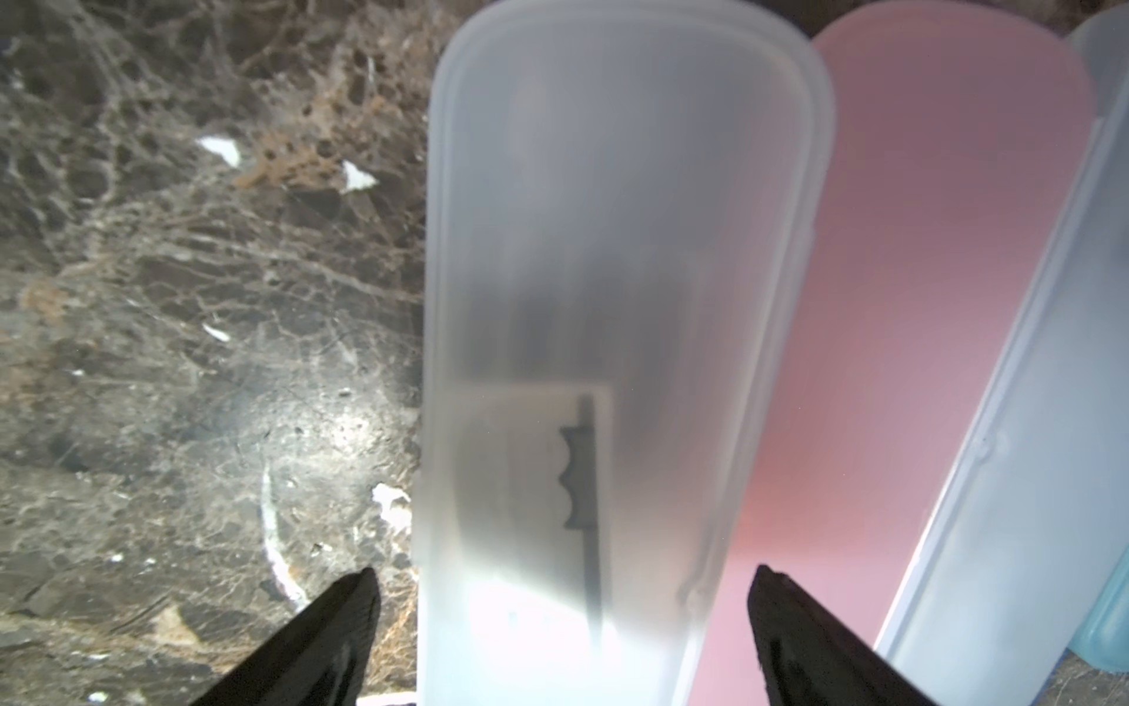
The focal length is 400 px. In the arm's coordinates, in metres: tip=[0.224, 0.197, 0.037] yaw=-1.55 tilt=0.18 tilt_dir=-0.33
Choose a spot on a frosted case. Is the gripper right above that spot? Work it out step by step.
Frosted case: pixel (611, 245)
Spot straight below the gripper: (555, 508)
Offset right in the picture ≈ 0.015 m
Offset up in the picture ≈ 0.074 m
Picture right, in the arm's axes = (cos(yaw), sin(yaw)) = (cos(-1.55), sin(-1.55)) = (0.021, -1.000)
Picture up, in the arm's axes = (-sin(yaw), cos(yaw)) = (1.000, 0.021)
Move = offset right · picture right + offset up · picture up = 0.015 · (0.021, -1.000) + 0.074 · (1.000, 0.021) = (0.074, -0.013) m
Goal = tip + move = (0.224, 0.197) + (0.074, -0.013) = (0.298, 0.184) m
Distance to move = √(0.074² + (-0.013)²) = 0.075 m
Lined up (within 0.02 m)? 0.075 ≥ 0.02, so no
